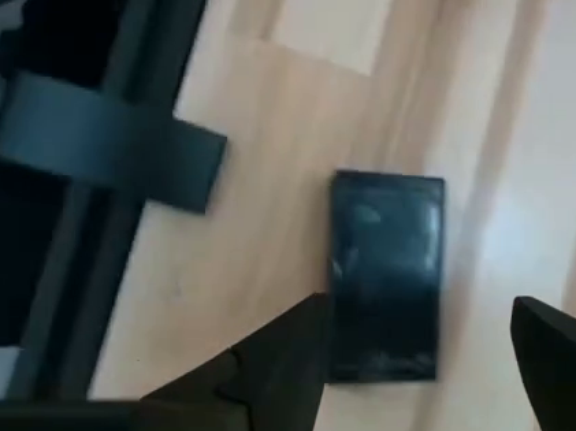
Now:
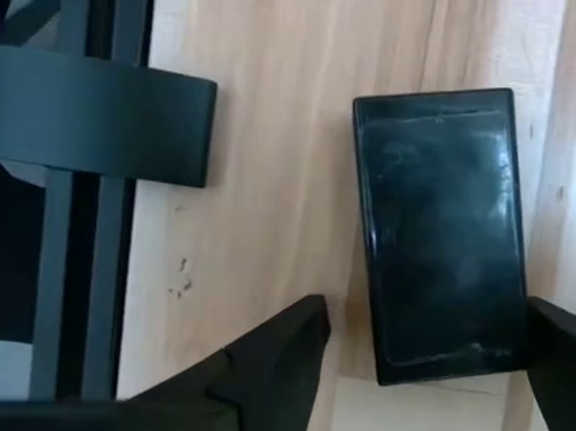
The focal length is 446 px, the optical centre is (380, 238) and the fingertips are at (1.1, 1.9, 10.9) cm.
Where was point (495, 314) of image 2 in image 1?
[422, 337]
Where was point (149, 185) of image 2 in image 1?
[156, 205]
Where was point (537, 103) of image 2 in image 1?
[460, 190]
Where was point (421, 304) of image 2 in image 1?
[362, 325]
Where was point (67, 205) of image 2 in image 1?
[81, 214]
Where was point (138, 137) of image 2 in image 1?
[161, 169]
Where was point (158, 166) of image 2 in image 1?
[172, 193]
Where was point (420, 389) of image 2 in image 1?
[351, 391]
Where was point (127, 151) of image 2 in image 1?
[150, 178]
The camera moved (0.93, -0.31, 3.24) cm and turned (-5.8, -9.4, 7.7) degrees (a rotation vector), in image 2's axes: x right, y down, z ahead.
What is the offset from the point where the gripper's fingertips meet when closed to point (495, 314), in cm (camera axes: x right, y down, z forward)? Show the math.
In image 1: (422, 337)
Lens distortion: small
With the camera's turn undone = (422, 337) rotated by (5.8, 9.4, -7.7) degrees = (506, 281)
Parallax in y = 281 - 314 = -33 px
Pixels from centre = 281 - 238 = 43 px
Depth = (focal length * move down - pixels from centre * move ahead) / parallax = (446 * (-0.31) - 43 * 3.24) / (-33) = (-138.26 - 139.32) / (-33) = -277.58 / (-33) = 8.4 cm
Right of the camera = (x - centre x) * depth / focal length = (495 - 380) * 8.4 / 446 = 2.2 cm
Down from the camera = (y - centre y) * depth / focal length = (314 - 238) * 8.4 / 446 = 1.4 cm
From the fingertips = (right, down, depth) - fingertips = (2.2, 1.4, 8.4) - (1.1, 1.9, 10.9) = (1.1, -0.5, -2.5) cm
If I closed now, would that point be between the fingertips? maybe
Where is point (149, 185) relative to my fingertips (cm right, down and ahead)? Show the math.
In image 1: (156, 205)
Lens distortion: small
With the camera's turn undone = (156, 205) rotated by (5.8, 9.4, -7.7) degrees = (235, 187)
Parallax in x = 235 - 149 = 86 px
Pixels from centre = 235 - 380 = -145 px
Depth = (focal length * move right - pixels from centre * move ahead) / parallax = (446 * 0.93 - (-145) * 3.24) / 86 = (414.78 - (-469.8)) / 86 = 884.58 / 86 = 10.3 cm
Right of the camera = (x - centre x) * depth / focal length = (149 - 380) * 10.3 / 446 = -5.3 cm
Down from the camera = (y - centre y) * depth / focal length = (185 - 238) * 10.3 / 446 = -1.2 cm
From the fingertips = (right, down, depth) - fingertips = (-5.3, -1.2, 10.3) - (1.1, 1.9, 10.9) = (-6.4, -3.1, -0.6) cm
If I closed now, would that point be between the fingertips? no
